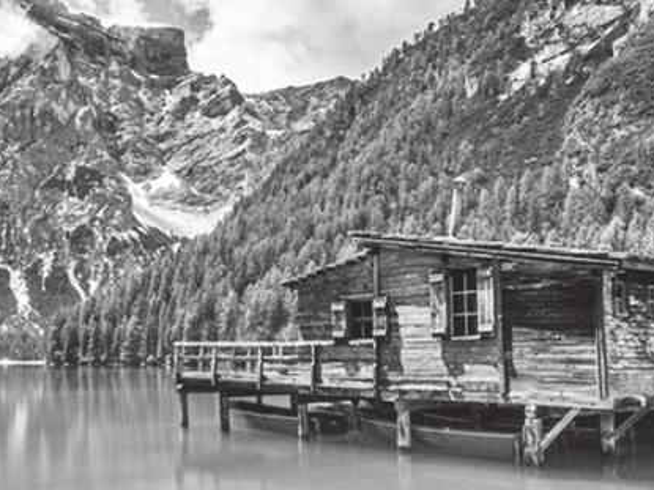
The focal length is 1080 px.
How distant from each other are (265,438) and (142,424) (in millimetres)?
8799

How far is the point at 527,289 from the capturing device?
1288 inches

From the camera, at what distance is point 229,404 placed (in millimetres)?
44234

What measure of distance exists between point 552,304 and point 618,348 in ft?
7.07

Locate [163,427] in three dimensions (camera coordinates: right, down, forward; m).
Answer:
(-6.91, 7.73, 45.11)

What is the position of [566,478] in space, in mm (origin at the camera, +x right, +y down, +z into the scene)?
(6270, 6186, 29726)

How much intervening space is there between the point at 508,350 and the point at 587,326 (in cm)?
249

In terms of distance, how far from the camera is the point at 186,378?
43164mm

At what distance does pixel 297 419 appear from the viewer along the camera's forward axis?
4181 centimetres

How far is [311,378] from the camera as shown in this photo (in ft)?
125

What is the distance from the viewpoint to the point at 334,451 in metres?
36.0

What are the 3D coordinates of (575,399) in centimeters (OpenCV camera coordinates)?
(692, 435, 3158)

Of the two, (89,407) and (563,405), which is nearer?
(563,405)

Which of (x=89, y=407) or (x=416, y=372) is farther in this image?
(x=89, y=407)

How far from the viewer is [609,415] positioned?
3213 centimetres

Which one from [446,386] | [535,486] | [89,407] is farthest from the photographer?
[89,407]

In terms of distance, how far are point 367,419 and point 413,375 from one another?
19.7 feet

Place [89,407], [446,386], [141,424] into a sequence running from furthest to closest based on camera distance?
[89,407] → [141,424] → [446,386]

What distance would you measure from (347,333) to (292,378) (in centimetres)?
312

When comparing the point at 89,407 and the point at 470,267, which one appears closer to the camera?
the point at 470,267

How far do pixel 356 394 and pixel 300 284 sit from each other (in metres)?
6.16

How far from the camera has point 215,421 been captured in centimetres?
4876

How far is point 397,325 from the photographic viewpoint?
35585 millimetres
